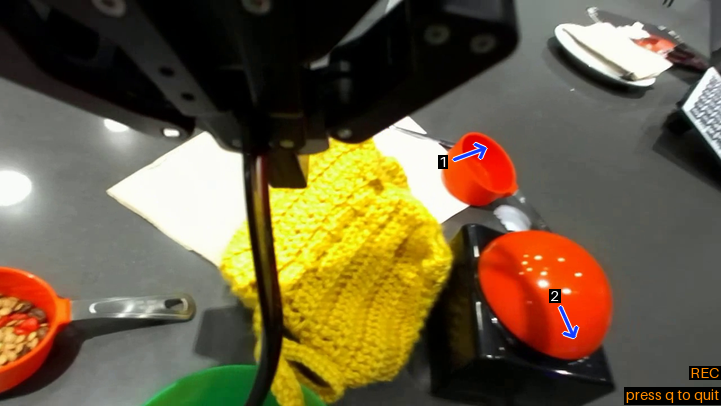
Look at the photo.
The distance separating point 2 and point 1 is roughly 25.6 cm.
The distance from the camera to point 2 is 24.0 cm.
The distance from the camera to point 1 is 45.6 cm.
